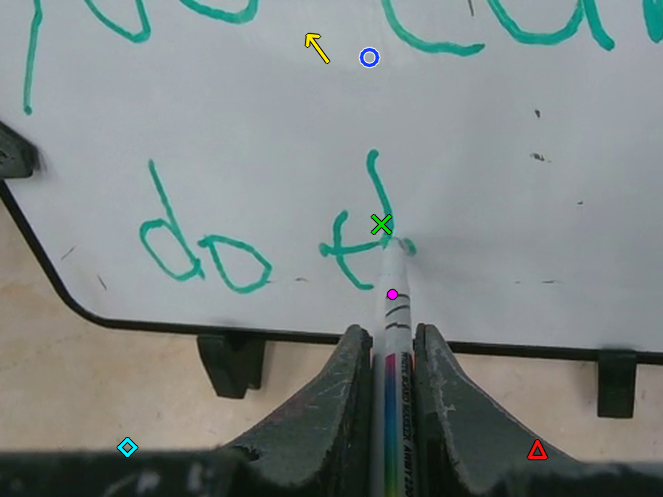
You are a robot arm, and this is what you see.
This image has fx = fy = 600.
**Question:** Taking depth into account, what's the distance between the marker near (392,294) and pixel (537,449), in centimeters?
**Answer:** 9.7 cm.

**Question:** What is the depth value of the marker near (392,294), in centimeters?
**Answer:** 16.8 cm.

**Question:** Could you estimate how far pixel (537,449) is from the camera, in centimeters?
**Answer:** 7.3 cm.

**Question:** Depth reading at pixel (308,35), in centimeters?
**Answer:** 17.1 cm.

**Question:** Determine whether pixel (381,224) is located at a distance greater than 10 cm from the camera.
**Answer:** Yep.

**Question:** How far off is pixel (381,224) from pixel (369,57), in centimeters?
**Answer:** 5.7 cm.

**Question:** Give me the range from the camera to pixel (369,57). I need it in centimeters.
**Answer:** 16.9 cm.

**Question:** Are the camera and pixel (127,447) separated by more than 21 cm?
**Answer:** Yep.

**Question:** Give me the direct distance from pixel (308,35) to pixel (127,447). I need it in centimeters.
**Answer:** 20.6 cm.

